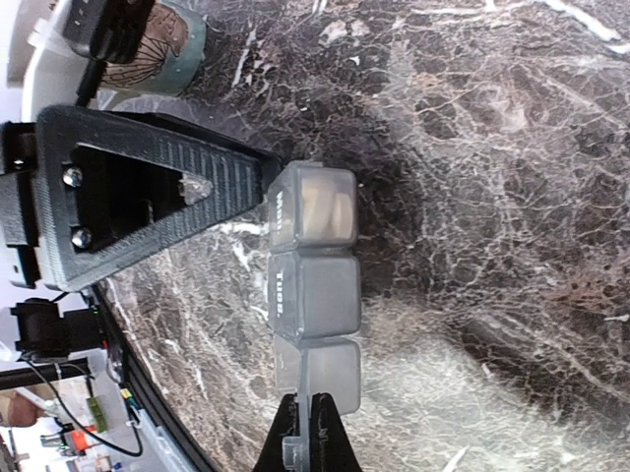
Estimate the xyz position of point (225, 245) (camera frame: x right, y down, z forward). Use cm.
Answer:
(-4.9, 0.5, 20.4)

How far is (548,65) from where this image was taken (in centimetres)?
8.1

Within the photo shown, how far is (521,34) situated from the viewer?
86mm

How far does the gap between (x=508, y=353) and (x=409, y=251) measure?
0.053m

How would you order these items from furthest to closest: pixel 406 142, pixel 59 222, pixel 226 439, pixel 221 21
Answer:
pixel 226 439, pixel 221 21, pixel 406 142, pixel 59 222

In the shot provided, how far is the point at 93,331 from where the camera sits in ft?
1.326

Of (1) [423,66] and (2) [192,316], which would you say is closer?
(1) [423,66]

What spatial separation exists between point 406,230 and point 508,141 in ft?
0.166

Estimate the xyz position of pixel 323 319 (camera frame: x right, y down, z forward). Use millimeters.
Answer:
(5, 25, 101)

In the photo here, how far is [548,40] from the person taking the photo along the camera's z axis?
79 mm

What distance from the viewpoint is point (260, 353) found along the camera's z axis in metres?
0.188

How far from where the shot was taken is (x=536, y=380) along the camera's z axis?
0.089 metres

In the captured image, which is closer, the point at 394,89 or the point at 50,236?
the point at 50,236

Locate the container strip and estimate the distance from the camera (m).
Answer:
(315, 285), 0.101 m

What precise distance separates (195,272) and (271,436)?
180 mm

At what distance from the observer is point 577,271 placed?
0.268 ft

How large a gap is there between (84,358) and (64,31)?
2.494 ft

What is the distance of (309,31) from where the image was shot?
15.0cm
